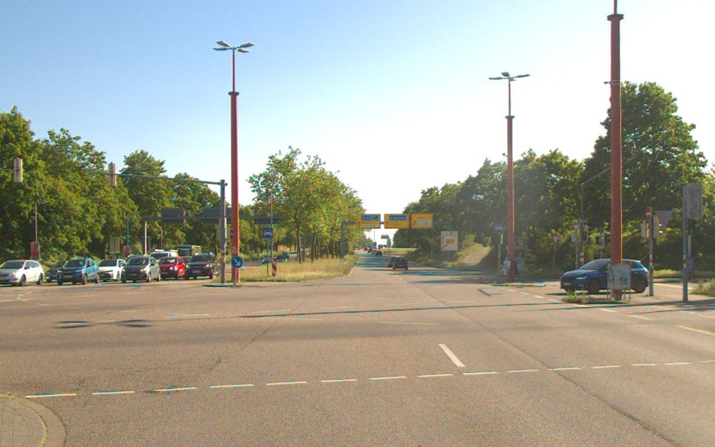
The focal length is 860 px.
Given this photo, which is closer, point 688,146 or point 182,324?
point 182,324

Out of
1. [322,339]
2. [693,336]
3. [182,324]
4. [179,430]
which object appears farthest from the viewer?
[182,324]

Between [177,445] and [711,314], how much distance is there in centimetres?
1910

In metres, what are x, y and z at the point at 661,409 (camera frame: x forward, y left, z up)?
(8.89, -3.19, -1.86)

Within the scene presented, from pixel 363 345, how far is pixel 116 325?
6.67m

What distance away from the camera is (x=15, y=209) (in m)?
71.4

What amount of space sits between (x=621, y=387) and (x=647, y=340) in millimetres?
5985

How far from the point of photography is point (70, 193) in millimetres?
78477

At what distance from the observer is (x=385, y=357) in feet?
43.8

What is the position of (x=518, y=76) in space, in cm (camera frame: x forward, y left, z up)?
(5506, -1029, 897)

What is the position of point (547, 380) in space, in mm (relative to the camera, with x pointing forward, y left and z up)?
(10954, -2443, -1933)

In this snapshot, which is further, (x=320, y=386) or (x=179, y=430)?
(x=320, y=386)

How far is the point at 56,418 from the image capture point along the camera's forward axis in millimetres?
8394

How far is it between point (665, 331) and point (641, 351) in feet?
13.4

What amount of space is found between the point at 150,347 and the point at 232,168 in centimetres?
3404

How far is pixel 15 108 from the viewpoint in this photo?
65.9 m

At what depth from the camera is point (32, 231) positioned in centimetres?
7812

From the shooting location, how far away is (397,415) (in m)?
8.56

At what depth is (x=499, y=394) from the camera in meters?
9.82

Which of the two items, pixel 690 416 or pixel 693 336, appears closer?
pixel 690 416

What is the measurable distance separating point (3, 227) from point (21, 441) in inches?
3011

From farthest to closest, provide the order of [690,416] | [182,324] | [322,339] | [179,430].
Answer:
1. [182,324]
2. [322,339]
3. [690,416]
4. [179,430]

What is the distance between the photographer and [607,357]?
1356 cm
